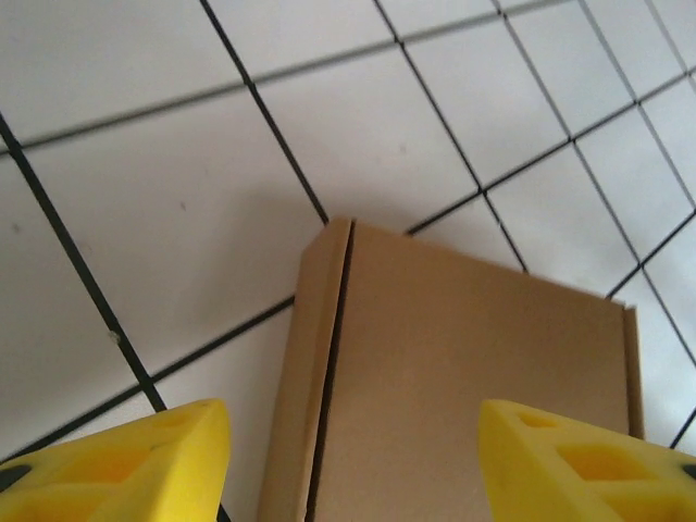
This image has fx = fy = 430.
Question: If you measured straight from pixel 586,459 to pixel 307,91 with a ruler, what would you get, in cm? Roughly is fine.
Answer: 20 centimeters.

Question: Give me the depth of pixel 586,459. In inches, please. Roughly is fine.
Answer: 3 inches.

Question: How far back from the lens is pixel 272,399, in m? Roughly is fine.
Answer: 0.18 meters.

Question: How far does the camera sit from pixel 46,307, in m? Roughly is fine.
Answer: 0.15 meters.

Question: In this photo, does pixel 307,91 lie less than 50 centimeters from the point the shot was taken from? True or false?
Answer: True.

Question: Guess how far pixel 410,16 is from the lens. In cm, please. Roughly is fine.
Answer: 26 centimeters.

